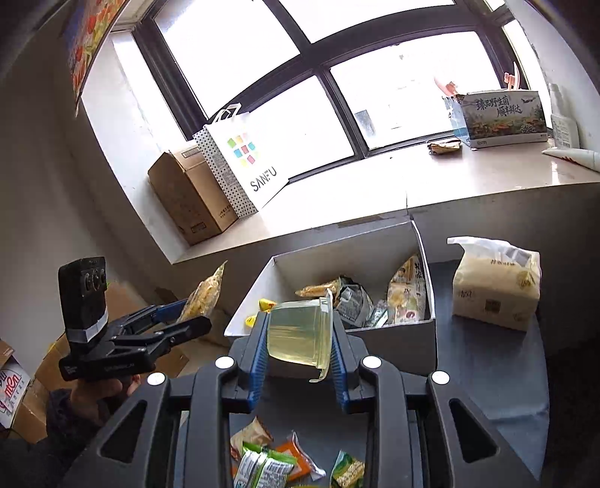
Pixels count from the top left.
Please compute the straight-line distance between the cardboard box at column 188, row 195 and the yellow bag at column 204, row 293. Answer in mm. 726mm
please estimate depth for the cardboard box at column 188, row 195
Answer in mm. 797mm
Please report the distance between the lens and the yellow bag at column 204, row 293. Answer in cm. 21.3cm
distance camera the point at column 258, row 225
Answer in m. 0.700m
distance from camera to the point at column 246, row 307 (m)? 0.383m
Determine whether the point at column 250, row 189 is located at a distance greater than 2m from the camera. No
